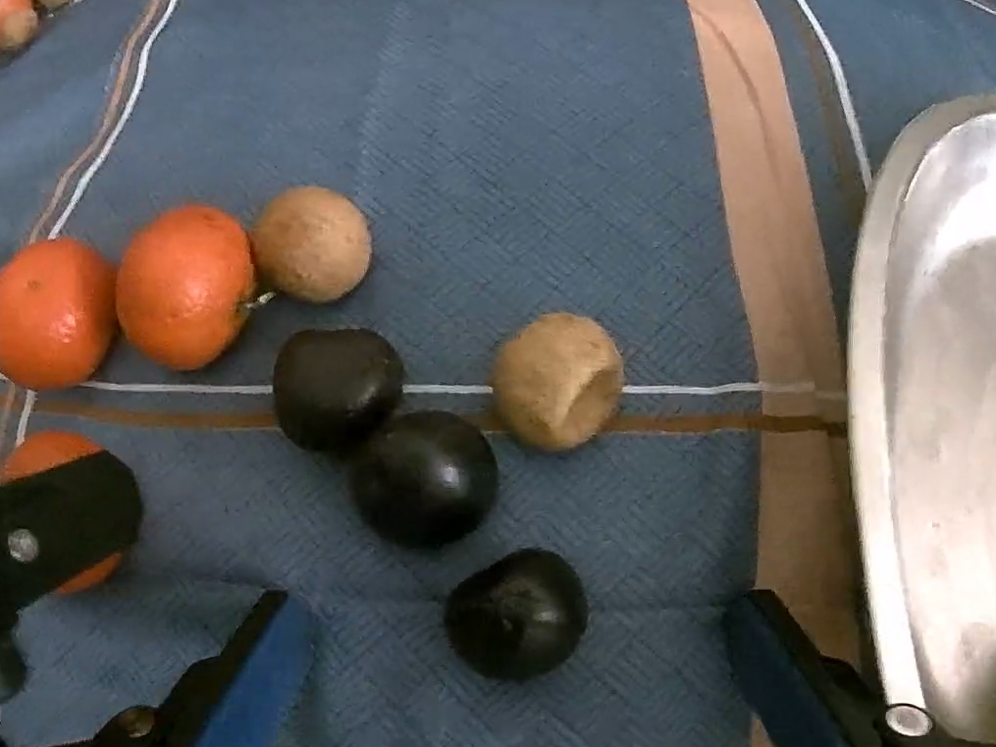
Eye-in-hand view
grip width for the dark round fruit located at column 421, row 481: 25 millimeters
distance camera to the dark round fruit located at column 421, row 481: 99 millimeters
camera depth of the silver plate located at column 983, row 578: 108 millimeters
